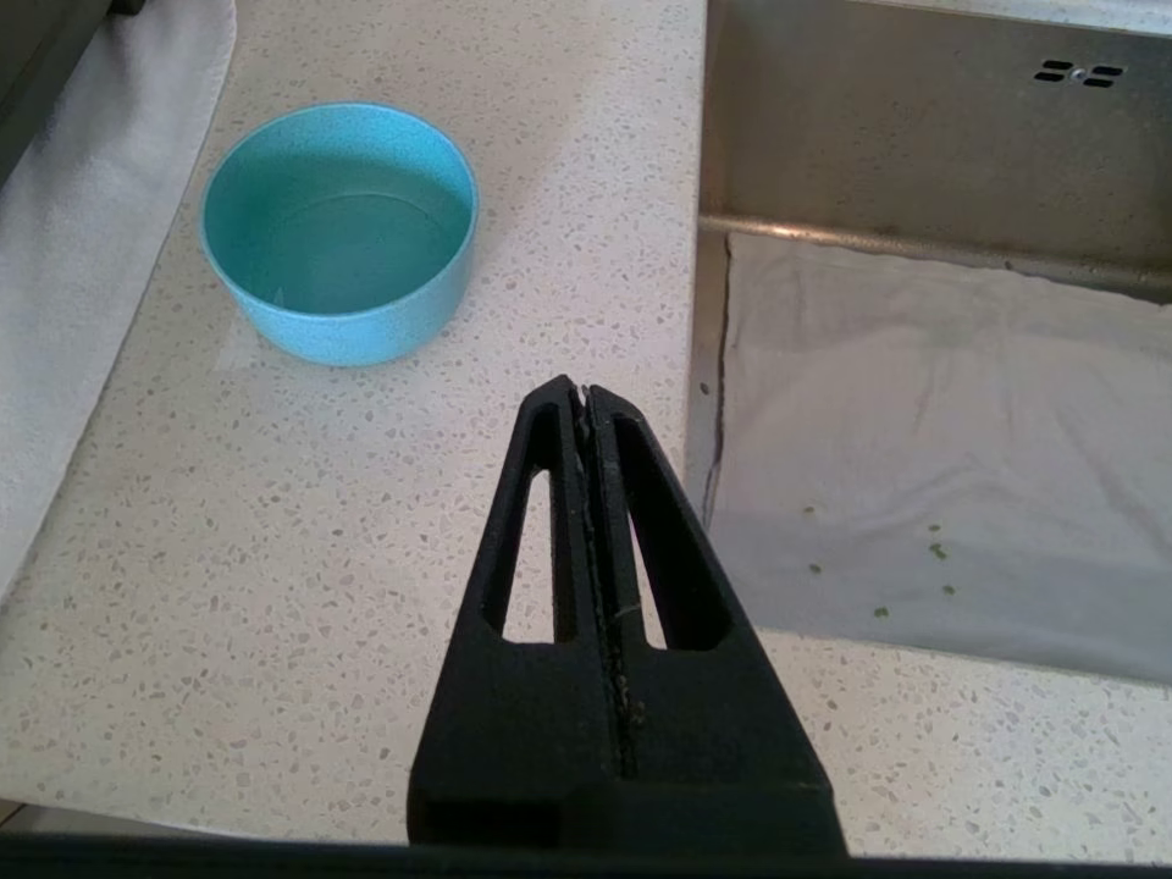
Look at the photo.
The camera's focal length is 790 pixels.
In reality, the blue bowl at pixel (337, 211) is 10.9 cm wide.
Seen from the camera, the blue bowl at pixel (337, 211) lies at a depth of 35.3 cm.
